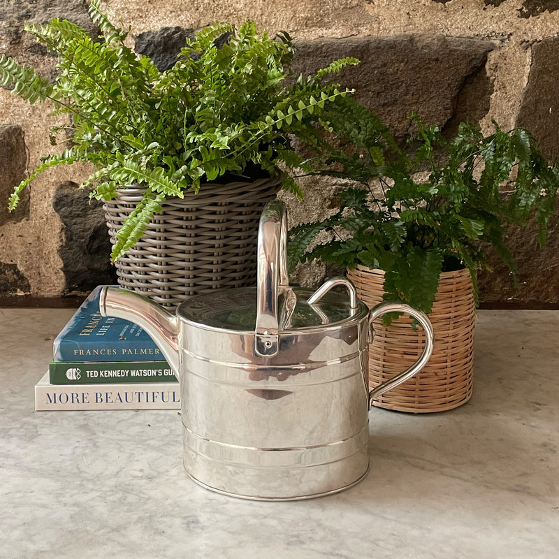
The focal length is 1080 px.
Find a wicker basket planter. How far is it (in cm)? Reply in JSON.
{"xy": [193, 240], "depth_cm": 119.9}
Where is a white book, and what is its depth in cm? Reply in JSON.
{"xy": [106, 395], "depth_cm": 117.6}
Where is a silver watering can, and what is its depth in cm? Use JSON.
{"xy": [270, 376], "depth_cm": 97.5}
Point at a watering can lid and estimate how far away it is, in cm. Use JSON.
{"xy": [289, 309], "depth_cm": 99.7}
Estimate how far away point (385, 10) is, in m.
1.427
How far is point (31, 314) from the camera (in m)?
1.482
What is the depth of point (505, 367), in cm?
129.1
